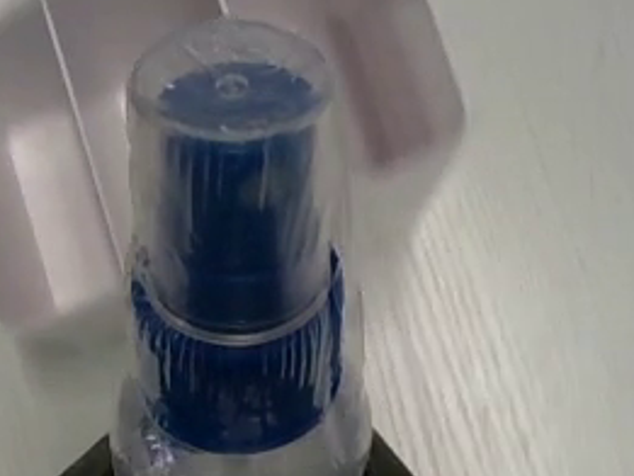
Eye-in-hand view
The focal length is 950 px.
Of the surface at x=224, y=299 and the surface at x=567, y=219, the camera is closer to the surface at x=224, y=299.
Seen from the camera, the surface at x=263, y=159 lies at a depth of 8cm.
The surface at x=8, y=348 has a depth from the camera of 36cm.
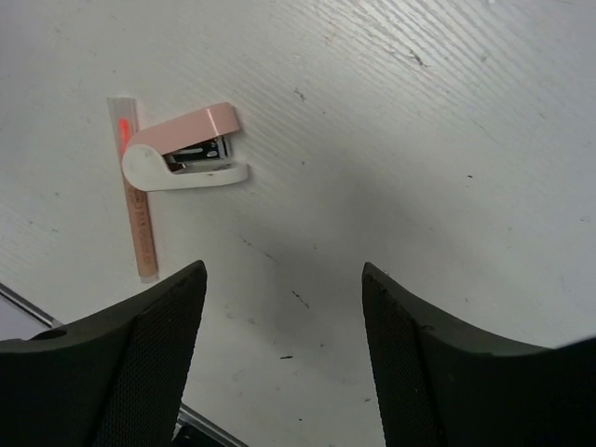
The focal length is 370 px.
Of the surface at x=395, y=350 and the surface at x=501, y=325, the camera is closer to the surface at x=395, y=350.
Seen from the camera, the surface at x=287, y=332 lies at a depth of 25cm.
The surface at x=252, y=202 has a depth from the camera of 22cm.
